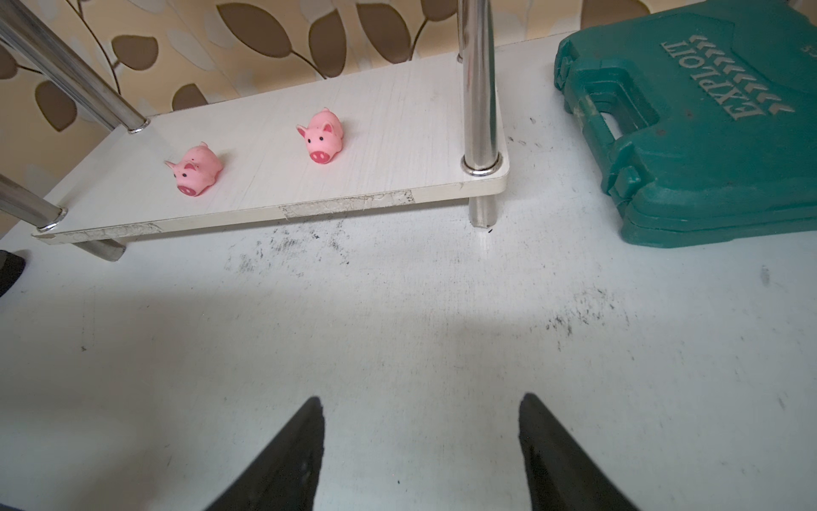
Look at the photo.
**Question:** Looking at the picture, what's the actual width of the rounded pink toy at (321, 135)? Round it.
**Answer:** 4 cm

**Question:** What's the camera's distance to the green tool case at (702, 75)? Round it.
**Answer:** 23 cm

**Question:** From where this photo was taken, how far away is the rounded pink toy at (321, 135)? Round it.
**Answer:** 25 cm

